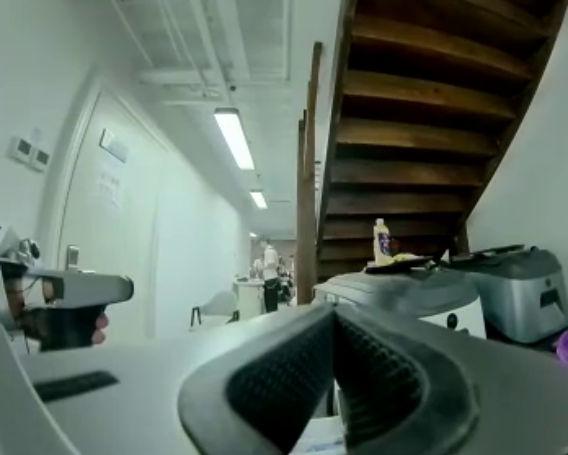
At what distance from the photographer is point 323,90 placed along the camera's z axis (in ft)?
4.94

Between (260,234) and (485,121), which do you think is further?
(260,234)

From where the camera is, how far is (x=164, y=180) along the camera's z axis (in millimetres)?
2265

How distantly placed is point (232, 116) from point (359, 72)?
1232 millimetres

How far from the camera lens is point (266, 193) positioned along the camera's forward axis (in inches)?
193.08

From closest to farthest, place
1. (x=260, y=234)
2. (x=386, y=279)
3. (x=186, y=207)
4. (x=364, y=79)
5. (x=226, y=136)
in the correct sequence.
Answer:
(x=386, y=279)
(x=364, y=79)
(x=226, y=136)
(x=186, y=207)
(x=260, y=234)

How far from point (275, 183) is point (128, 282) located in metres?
4.28

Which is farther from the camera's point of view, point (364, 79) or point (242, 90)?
point (242, 90)

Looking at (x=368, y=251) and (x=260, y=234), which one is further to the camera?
(x=260, y=234)

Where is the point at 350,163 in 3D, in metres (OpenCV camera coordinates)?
(0.411, -0.400, 1.480)

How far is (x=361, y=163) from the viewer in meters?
1.48

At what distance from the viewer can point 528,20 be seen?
613 millimetres

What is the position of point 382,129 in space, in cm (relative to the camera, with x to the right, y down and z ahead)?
(55.6, -55.9, 126.0)

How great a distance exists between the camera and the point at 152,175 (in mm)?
2074

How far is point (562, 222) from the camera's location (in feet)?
2.83

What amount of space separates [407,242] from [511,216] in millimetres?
893

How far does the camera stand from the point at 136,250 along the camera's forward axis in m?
1.90

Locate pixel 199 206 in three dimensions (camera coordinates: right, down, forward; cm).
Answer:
(-107.1, -25.1, 316.4)

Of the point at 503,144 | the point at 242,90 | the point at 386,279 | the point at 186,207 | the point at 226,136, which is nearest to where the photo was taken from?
the point at 386,279

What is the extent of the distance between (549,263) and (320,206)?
1.39m

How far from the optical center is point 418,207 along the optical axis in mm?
1688

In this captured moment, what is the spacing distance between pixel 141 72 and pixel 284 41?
1.13 m

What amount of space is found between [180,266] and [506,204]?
3.04 metres
